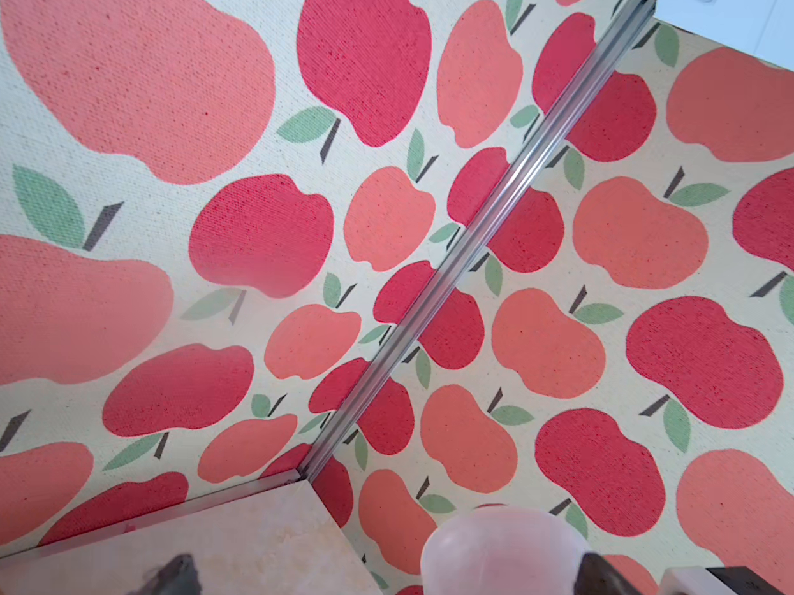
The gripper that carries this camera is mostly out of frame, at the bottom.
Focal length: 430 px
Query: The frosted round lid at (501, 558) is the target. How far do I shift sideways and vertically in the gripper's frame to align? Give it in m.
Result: right: 0.038m; down: 0.043m
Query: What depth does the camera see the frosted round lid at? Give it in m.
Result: approx. 0.147m
